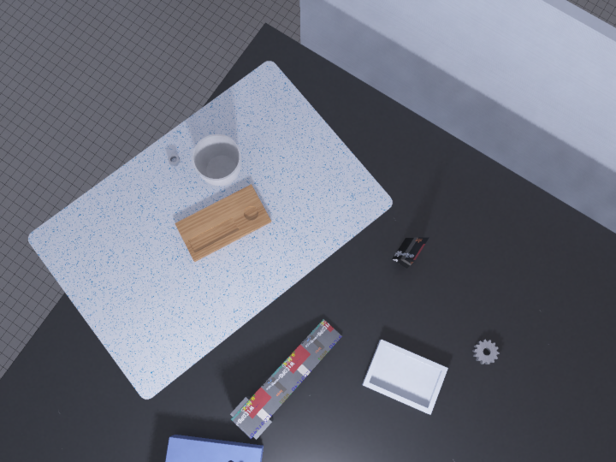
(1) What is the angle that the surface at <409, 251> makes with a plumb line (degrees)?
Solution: ~20 degrees
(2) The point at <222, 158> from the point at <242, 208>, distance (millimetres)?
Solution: ~104 millimetres
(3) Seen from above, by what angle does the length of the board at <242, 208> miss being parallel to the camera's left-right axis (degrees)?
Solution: ~28 degrees
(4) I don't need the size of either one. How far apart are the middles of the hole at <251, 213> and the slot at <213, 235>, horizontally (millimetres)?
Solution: ~77 millimetres
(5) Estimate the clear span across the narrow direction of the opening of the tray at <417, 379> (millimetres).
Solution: ~67 millimetres
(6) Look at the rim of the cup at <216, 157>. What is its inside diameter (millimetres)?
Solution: ~78 millimetres
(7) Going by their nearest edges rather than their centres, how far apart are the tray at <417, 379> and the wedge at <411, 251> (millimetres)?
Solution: ~135 millimetres
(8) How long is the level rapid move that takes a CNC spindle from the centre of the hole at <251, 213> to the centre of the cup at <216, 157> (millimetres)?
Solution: ~101 millimetres
